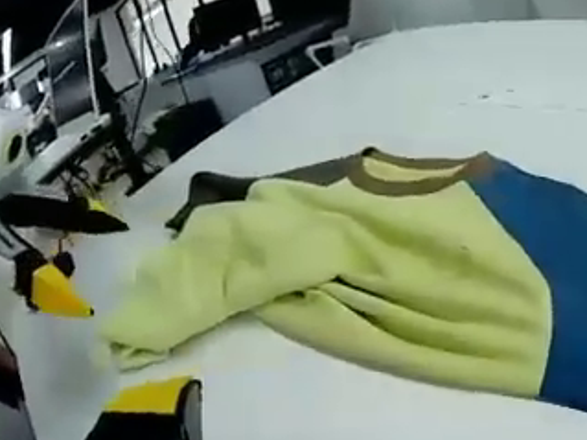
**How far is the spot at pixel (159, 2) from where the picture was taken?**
Roughly 482.8 cm

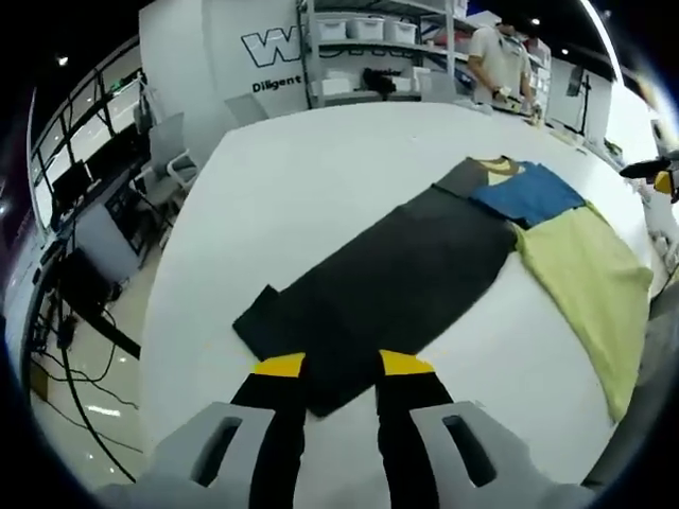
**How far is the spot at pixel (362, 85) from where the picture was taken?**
Roughly 189.7 cm

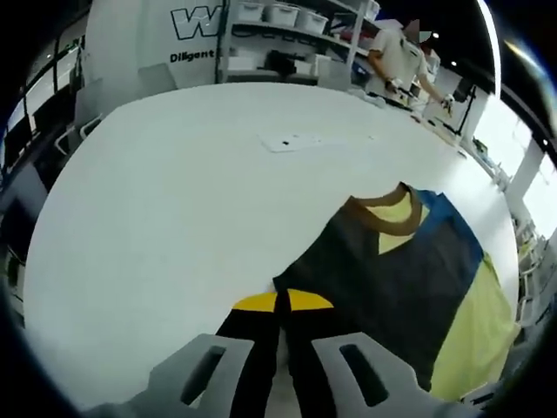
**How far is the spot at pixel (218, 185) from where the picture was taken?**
Roughly 19.2 cm

